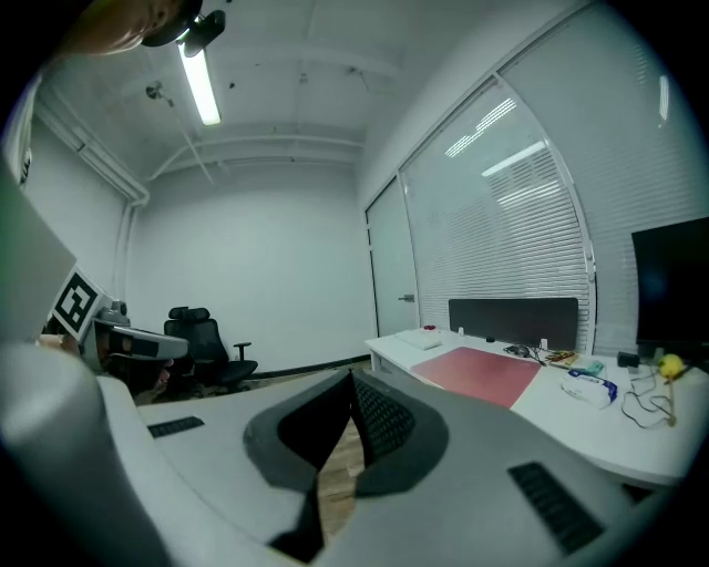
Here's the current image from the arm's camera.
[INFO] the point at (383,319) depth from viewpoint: 2.12 metres
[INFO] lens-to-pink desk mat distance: 0.49 metres
